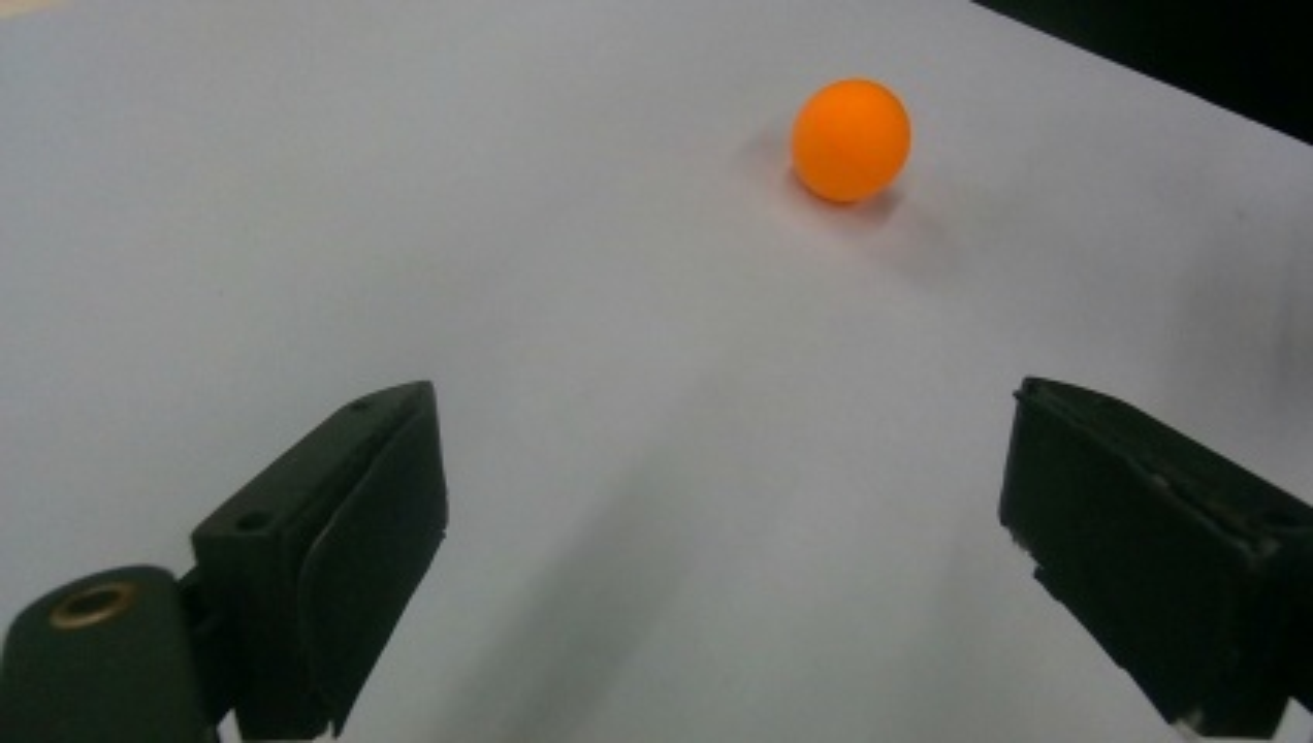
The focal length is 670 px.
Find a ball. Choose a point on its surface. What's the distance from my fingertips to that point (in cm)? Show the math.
Where the fingertips would meet: pixel (714, 416), depth ≈ 11.4 cm
Ball: pixel (850, 140), depth ≈ 21.7 cm
Forward = object depth − fingertip depth = 21.7 − 11.4 = 10.3 cm
Right of the fingertips ≈ 5.3 cm
Down from the fingertips ≈ -8.2 cm
Total distance = √(forward² + right² + down²) = √(10.3² + 5.3² + (-8.2)²) = 14.2 cm
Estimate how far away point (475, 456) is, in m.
0.166
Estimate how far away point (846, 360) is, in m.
0.198
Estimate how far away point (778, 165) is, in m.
0.248
